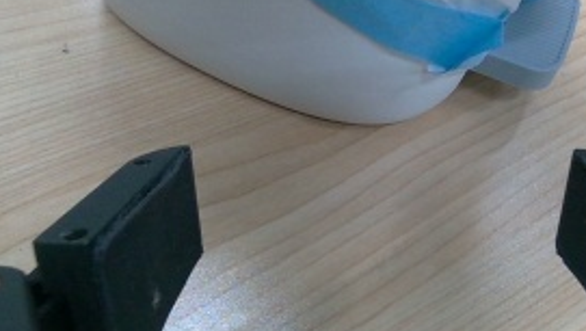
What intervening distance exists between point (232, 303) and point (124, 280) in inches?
2.83

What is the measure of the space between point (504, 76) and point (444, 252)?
0.245 feet

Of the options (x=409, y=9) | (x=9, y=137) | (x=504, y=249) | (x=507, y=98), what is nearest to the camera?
(x=409, y=9)

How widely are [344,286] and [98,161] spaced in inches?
3.78

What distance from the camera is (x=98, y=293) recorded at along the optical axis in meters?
0.07

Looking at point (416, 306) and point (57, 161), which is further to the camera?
point (57, 161)

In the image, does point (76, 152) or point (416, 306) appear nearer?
point (416, 306)

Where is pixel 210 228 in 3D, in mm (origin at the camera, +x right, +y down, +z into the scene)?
(-27, 21, 159)

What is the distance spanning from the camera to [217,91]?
0.638ft

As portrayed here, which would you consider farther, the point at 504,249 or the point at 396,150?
the point at 396,150

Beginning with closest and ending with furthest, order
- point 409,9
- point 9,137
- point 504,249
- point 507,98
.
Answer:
point 409,9
point 504,249
point 9,137
point 507,98

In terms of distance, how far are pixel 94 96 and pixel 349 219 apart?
0.357 feet

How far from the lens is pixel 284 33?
155mm

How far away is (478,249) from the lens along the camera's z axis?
0.16 meters

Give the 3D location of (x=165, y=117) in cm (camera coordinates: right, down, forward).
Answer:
(-4.8, -1.8, 18.6)

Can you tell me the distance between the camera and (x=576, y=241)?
9.3 cm

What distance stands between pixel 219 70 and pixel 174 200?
0.10 metres

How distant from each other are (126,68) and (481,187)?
149 mm

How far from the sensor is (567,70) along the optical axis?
21.6cm

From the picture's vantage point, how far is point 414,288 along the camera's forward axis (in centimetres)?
14.8

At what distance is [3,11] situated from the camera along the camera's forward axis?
0.22 meters

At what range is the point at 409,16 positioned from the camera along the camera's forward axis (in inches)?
5.26

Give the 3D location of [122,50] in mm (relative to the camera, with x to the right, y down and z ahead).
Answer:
(-70, -47, 206)
